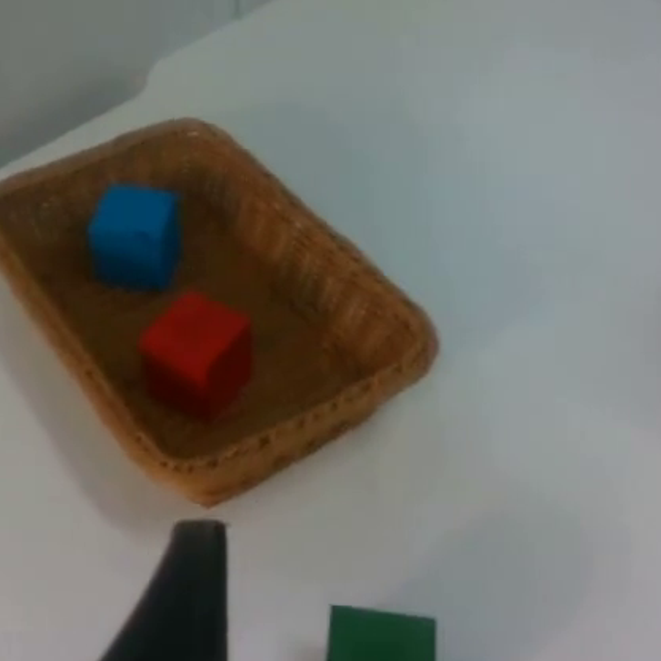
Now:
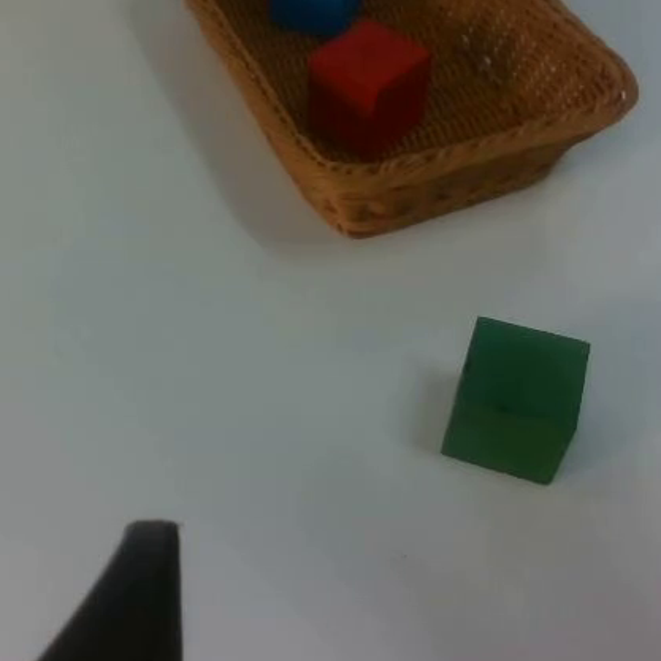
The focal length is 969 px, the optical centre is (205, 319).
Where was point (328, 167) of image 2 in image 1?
[171, 466]
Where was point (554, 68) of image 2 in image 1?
[362, 313]
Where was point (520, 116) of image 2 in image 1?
[340, 354]
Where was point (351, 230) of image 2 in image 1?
[203, 501]
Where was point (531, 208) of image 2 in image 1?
[365, 447]
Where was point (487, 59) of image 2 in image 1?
[302, 297]
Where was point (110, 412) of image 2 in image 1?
out of view
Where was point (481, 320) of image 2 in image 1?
[335, 609]
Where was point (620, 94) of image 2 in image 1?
[423, 346]
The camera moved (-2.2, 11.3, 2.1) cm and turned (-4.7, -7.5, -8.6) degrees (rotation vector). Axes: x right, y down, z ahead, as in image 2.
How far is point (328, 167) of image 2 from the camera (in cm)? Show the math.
Same point in image 1: (171, 466)
Lens distortion: small
Corrected for the turn = (171, 466) rotated by (4.7, 7.5, 8.6) degrees = (282, 389)
Shift in y = 389 − 167 = 222 px
Pixels from centre = 389 − 319 = 70 px
Depth = (focal length × move down − pixels from centre × move ahead) ÷ shift = (969 × 11.3 − 70 × 2.1) ÷ 222 = (10949.7 − 147) ÷ 222 = 10802.7 ÷ 222 = 48.7 cm
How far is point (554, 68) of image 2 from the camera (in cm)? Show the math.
Same point in image 1: (362, 313)
Lens distortion: small
Corrected for the turn = (362, 313) rotated by (4.7, 7.5, 8.6) degrees = (501, 266)
Shift in y = 266 − 68 = 198 px
Pixels from centre = 266 − 319 = -53 px
Depth = (focal length × move down − pixels from centre × move ahead) ÷ shift = (969 × 11.3 − (-53) × 2.1) ÷ 198 = (10949.7 − (-111.3)) ÷ 198 = 11061 ÷ 198 = 55.9 cm
